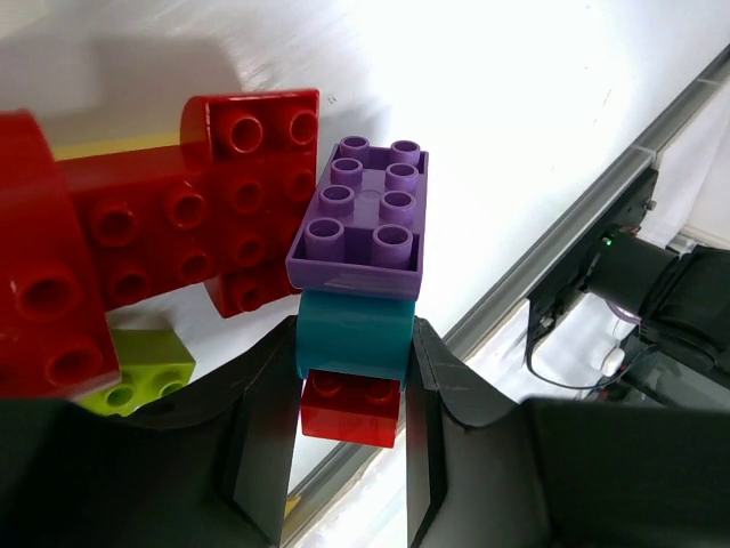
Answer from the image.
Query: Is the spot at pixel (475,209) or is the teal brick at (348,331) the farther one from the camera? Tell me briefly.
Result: Looks like the spot at pixel (475,209).
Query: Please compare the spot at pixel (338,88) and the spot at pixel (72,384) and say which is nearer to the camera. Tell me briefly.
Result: The spot at pixel (72,384), I think.
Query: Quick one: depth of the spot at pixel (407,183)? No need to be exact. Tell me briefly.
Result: I'd estimate 5 inches.
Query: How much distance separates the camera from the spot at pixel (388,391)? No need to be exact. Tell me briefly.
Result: Around 5 inches.
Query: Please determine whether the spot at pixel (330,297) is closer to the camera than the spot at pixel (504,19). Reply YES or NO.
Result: YES
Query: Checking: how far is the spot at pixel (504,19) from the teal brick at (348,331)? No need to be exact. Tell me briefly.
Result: I'd say 6 inches.
